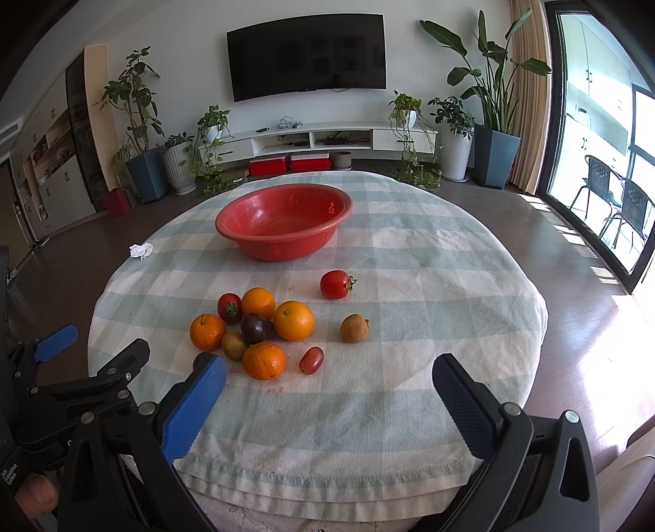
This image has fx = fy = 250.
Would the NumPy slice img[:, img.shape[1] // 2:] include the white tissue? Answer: No.
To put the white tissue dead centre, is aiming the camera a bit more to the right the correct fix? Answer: No.
